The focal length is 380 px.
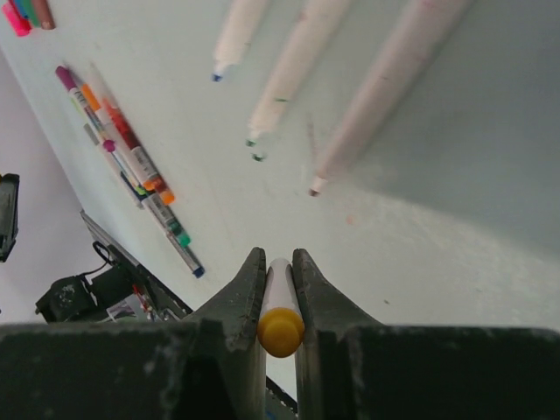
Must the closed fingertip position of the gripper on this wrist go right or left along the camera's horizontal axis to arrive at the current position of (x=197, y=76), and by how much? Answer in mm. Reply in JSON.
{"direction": "left", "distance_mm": 47}

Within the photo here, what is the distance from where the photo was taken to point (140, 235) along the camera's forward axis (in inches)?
20.42

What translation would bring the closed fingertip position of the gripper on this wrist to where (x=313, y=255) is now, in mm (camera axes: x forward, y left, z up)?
(58, -18, -7)

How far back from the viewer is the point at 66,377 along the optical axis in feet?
0.11

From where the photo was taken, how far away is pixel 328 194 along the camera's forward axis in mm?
173

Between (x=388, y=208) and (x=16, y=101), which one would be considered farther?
(x=16, y=101)

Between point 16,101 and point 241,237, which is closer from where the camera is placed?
point 241,237

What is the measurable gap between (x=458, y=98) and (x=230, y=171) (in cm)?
15.2

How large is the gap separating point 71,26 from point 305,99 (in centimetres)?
29.3

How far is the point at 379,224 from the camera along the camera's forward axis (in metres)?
0.16

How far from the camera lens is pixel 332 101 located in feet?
0.48

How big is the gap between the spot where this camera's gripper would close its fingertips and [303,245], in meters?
0.06

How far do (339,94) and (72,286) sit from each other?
2.106 feet

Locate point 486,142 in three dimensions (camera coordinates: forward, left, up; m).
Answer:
(0.108, -0.060, 0.020)

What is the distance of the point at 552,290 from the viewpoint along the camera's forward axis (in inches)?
4.47

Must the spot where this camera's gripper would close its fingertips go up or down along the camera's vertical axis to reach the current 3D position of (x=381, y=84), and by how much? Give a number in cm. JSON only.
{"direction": "up", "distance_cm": 5.6}

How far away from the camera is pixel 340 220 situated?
0.17 m

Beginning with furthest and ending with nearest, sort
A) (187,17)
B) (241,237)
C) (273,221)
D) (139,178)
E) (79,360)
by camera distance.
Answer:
(139,178) > (241,237) > (273,221) > (187,17) > (79,360)

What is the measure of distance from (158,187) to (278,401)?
0.24 metres

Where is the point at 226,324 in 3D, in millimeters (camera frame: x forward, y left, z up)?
(77, 11, -23)

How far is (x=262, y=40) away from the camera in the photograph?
15.8 centimetres

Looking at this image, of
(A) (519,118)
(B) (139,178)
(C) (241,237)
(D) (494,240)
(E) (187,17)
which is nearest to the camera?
(A) (519,118)

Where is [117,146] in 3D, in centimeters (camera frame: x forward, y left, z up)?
(35.3, 15.2, 6.0)

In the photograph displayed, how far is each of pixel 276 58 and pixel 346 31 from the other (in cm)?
4.0

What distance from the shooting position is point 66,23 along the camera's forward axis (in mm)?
339

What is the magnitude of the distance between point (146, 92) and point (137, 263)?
1.407ft

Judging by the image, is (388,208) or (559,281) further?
(388,208)
